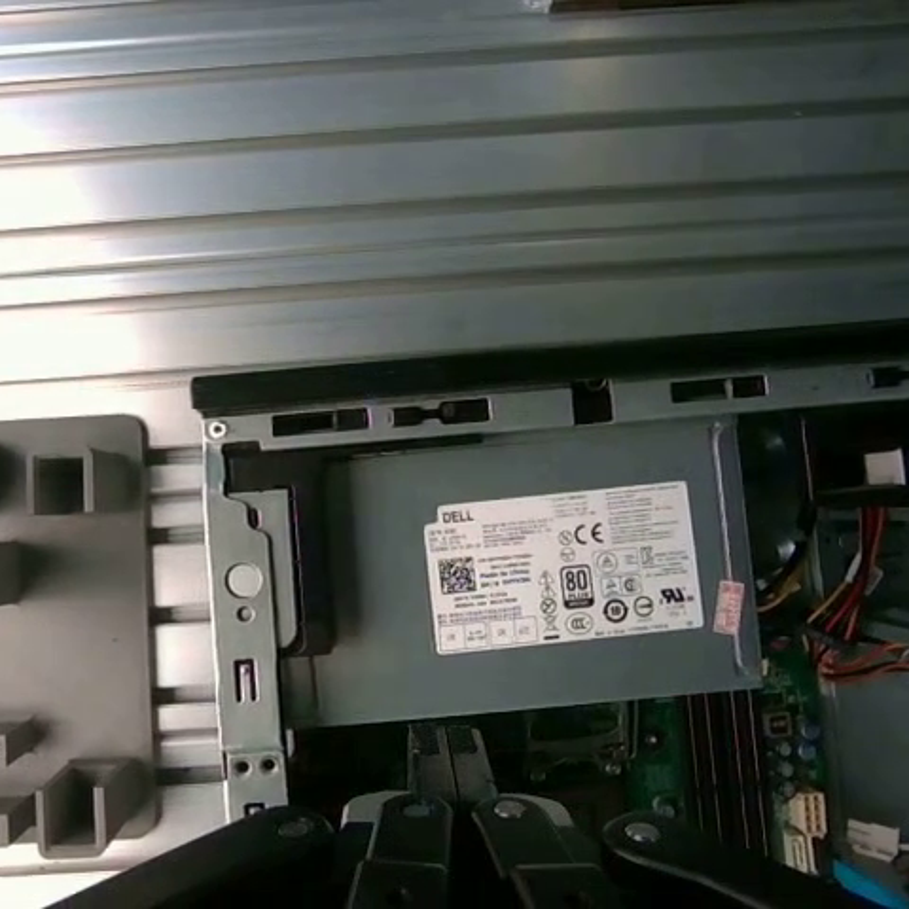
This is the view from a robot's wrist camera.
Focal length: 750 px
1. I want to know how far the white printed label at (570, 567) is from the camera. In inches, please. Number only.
8.5
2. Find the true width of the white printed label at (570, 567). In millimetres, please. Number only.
42
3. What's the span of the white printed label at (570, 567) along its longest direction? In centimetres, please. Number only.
7.7
